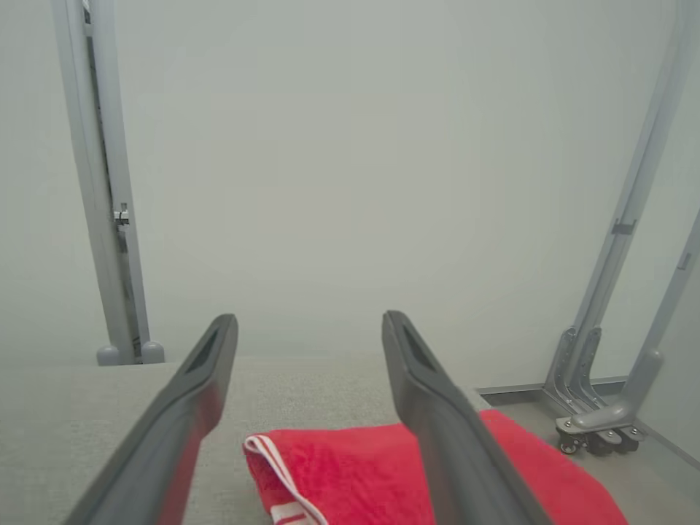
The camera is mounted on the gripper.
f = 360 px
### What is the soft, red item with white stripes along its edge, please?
A folded piece of fabric

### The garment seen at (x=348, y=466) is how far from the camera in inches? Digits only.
7.6

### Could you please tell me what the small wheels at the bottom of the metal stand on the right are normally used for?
They let the stand be rolled across the floor.

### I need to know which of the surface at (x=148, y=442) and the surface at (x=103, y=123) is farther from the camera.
surface at (x=103, y=123)

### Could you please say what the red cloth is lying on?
A grey, flat surface

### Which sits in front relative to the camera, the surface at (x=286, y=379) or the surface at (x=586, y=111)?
surface at (x=286, y=379)

